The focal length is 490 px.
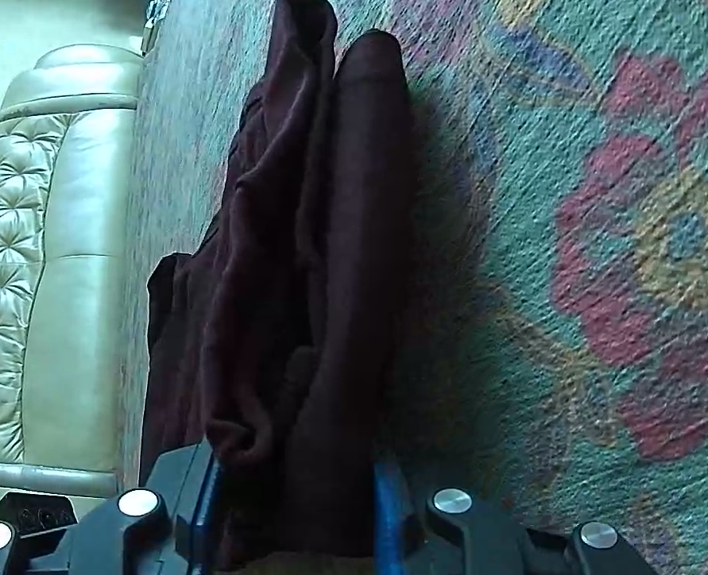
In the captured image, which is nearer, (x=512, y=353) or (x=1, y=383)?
(x=512, y=353)

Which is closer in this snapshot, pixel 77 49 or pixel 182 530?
pixel 182 530

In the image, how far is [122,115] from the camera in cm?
150.4

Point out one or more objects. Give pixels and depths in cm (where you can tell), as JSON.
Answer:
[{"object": "pants", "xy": [314, 268]}, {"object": "bedspread", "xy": [695, 252], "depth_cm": 7.8}, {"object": "cream padded headboard", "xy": [36, 292], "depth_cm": 121.2}]

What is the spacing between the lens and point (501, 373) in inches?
4.84

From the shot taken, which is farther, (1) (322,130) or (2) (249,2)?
(2) (249,2)

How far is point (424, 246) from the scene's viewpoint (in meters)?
0.155

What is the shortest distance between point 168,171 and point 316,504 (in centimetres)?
71.0

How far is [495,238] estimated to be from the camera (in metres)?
0.129

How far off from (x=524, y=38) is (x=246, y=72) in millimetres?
299

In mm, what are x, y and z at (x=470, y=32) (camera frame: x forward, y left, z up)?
(139, -39, 82)

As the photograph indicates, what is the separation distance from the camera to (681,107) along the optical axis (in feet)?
0.262

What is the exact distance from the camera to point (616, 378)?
9.3cm

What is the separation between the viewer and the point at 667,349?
83 mm

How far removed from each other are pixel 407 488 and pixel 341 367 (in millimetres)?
31

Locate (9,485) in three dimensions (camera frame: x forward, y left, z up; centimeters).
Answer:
(97.2, 90.1, -53.3)

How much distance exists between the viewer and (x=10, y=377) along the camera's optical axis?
110.0cm

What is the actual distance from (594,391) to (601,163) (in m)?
0.051
